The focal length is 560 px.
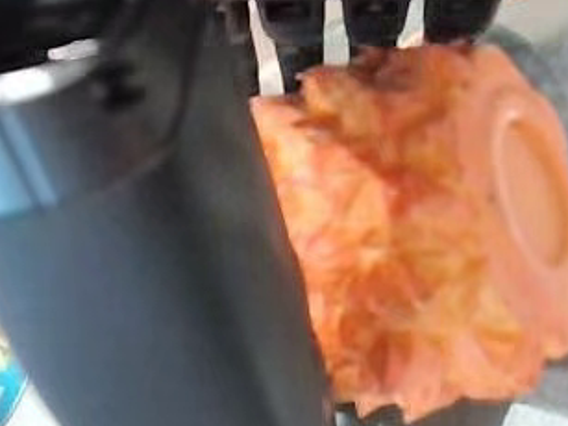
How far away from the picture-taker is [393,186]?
0.328ft

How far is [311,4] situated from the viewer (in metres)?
0.114

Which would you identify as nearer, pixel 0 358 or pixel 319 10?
pixel 319 10

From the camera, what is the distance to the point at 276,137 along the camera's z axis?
0.109 meters

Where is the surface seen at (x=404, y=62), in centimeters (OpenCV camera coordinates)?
(2.3, -3.0, 10.6)

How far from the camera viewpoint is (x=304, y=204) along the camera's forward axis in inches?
4.08

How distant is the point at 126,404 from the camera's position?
7.1 cm

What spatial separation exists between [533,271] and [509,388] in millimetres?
21

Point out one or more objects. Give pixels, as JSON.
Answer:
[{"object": "orange fruit", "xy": [443, 219]}]

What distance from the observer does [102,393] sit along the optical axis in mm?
70

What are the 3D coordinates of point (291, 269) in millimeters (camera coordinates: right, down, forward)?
(1, 8, 82)

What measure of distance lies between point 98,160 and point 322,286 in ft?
0.180

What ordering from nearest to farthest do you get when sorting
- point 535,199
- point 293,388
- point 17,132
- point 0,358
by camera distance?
point 17,132, point 293,388, point 535,199, point 0,358

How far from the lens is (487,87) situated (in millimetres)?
104

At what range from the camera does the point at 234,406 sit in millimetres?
77

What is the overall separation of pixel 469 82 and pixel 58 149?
78mm
